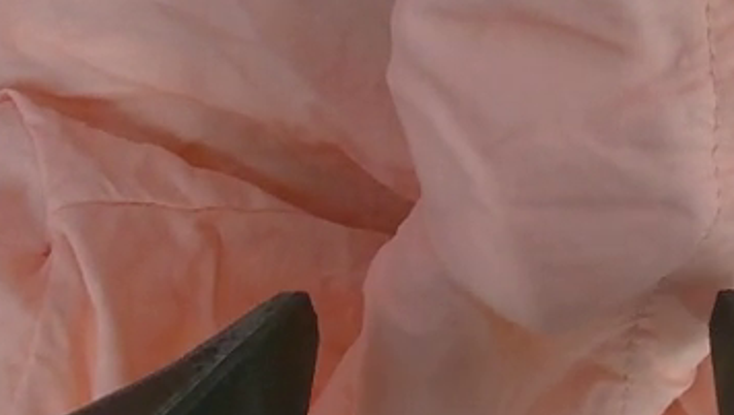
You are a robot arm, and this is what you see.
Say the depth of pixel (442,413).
149 millimetres
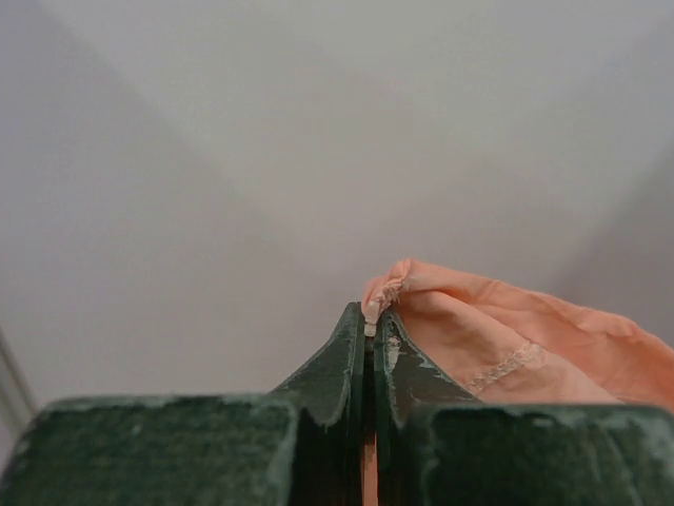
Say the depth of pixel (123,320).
637 millimetres
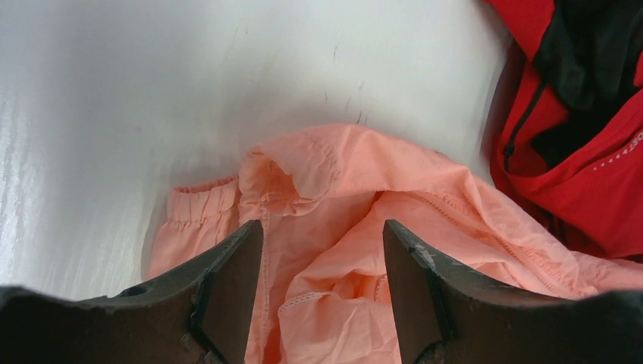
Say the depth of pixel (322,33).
207 millimetres
